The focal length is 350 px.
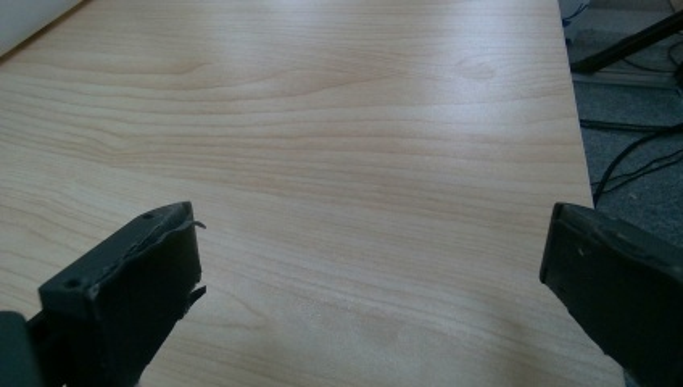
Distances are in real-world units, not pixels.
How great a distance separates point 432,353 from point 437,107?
4.30 inches

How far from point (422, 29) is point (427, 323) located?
171 mm

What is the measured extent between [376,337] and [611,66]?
1.452 meters

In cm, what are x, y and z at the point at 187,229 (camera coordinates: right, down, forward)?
(-3.5, 0.8, 8.1)

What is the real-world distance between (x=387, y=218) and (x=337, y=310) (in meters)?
0.038

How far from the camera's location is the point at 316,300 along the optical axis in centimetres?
11.3

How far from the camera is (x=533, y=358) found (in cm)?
9.6

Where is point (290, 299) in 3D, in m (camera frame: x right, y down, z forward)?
(-0.016, 0.034, 0.114)

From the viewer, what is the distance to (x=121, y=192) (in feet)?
0.492

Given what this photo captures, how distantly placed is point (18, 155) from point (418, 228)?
0.639 feet

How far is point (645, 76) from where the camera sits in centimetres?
111.0

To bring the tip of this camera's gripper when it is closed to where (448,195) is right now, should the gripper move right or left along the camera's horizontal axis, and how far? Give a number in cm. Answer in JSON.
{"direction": "right", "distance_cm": 3.2}

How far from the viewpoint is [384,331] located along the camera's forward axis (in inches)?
4.13

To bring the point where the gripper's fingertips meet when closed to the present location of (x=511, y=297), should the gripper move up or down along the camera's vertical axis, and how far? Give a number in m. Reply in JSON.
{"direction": "down", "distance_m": 0.026}

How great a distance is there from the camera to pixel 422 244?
0.398 feet

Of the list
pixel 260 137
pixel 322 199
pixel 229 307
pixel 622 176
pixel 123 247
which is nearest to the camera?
pixel 123 247

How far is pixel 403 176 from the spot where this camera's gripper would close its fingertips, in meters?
0.035

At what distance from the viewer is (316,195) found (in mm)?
139

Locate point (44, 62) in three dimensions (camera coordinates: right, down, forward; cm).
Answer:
(-19.4, -8.6, 22.7)

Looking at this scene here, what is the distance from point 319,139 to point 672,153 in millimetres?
1179

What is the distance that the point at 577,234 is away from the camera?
0.241 ft

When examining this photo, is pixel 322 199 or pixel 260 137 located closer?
pixel 322 199

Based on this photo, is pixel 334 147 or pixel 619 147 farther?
pixel 619 147

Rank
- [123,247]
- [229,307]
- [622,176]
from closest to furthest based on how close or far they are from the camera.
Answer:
[123,247] < [229,307] < [622,176]

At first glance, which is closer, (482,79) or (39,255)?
(39,255)

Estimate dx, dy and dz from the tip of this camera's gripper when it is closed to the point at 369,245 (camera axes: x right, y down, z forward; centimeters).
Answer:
(0.1, 1.2, 1.1)

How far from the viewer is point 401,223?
12.7 cm
